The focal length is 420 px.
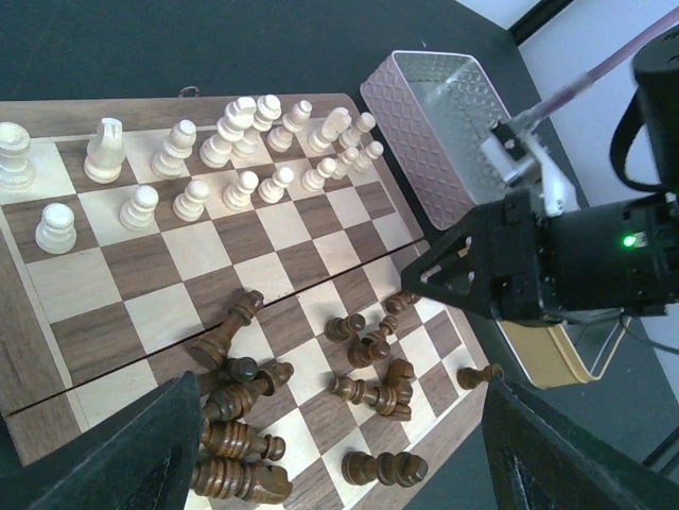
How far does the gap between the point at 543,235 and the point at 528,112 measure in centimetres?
8.2

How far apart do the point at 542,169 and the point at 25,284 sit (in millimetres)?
270

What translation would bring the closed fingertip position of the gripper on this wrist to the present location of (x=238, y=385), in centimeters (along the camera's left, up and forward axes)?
(5.0, -2.7, 10.2)

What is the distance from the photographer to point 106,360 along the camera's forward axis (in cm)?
18.6

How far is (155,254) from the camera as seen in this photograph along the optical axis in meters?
0.216

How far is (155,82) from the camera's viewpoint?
0.283 m

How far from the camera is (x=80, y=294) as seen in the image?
0.621ft

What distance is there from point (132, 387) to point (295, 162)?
0.179 m

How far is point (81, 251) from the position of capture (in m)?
0.196

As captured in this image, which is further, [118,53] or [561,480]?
[118,53]

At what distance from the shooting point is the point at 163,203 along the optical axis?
0.752ft

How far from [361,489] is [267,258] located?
0.143 metres

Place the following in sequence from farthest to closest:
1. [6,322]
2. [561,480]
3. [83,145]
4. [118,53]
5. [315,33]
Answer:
[315,33] → [118,53] → [83,145] → [6,322] → [561,480]

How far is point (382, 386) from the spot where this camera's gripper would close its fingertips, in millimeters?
168

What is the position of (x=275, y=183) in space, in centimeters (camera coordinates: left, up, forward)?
(4.1, 4.6, 25.7)

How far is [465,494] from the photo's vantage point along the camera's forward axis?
0.306 metres

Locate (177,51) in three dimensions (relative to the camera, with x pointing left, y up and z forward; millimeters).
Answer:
(121, 152, 305)

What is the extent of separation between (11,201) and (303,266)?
153mm

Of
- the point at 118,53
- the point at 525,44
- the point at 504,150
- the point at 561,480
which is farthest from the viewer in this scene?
the point at 525,44

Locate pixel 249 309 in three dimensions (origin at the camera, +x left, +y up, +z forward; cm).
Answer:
(4.9, -2.8, 22.2)

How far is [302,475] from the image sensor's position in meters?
0.218

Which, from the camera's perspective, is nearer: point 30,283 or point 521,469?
point 521,469

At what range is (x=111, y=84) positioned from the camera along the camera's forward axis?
26.4 cm

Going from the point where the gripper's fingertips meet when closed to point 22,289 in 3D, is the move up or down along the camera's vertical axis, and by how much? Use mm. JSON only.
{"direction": "up", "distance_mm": 19}

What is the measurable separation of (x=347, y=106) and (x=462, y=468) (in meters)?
0.305

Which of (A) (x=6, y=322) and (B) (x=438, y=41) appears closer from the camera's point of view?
(A) (x=6, y=322)

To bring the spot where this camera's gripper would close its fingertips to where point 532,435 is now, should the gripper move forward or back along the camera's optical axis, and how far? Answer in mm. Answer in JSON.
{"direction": "back", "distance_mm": 24}
